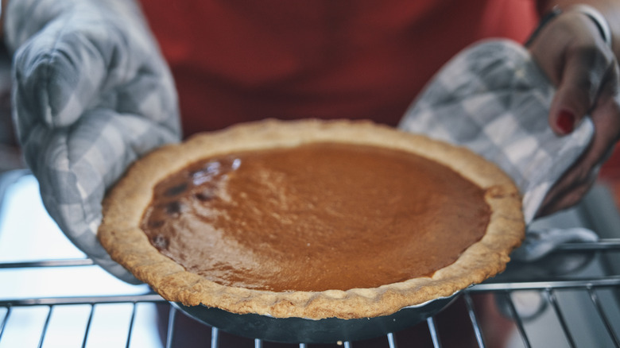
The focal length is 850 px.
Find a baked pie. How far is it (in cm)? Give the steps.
Position in the image: (311, 218)
Endpoints: (102, 222), (521, 218)
Size in the image = √((521 − 102)² + (222 − 218)²) = 419 px
Real size ≈ 25.1 cm
Depth = focal length × real size / size in the image = 850 × 25.1 / 419 = 50.9 cm
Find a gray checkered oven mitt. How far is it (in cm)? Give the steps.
Position in the image: (504, 125)
Endpoints: (455, 57), (585, 240)
Size in the image = √((585 − 455)² + (240 − 57)²) = 224 px
Real size ≈ 15.8 cm
Depth = focal length × real size / size in the image = 850 × 15.8 / 224 = 60.0 cm
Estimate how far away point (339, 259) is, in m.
0.47
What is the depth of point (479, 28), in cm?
71.0
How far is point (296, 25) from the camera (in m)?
0.68
